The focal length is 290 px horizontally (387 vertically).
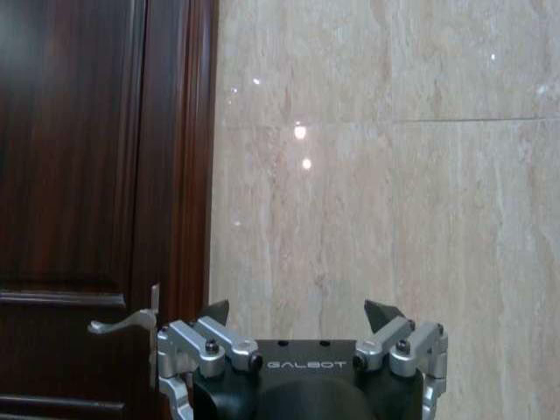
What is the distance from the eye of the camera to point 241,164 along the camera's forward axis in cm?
40.2

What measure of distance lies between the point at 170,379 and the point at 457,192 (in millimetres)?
363

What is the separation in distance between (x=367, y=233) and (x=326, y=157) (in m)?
0.094

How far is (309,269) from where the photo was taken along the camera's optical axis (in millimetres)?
377

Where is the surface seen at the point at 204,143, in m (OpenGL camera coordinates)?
(-0.107, 0.072, -0.388)

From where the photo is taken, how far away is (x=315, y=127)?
0.394 m

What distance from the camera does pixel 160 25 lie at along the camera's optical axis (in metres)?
0.543

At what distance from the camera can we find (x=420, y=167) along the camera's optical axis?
37.1 centimetres

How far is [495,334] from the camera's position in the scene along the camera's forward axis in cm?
34.1

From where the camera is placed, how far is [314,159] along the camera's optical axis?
1.280 feet

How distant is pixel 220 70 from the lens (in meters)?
0.419

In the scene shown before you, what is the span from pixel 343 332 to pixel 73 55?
640mm

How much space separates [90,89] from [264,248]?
445 millimetres

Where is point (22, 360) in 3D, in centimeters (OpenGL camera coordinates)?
(-47.6, -20.1, -52.0)

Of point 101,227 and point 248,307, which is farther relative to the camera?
point 101,227

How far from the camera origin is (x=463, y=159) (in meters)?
0.365

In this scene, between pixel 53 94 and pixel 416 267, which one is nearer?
pixel 416 267

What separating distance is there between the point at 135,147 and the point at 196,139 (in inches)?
8.29

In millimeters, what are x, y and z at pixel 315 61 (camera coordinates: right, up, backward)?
(46, 162, -403)

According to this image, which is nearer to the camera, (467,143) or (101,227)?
(467,143)

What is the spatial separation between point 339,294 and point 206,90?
0.908 ft
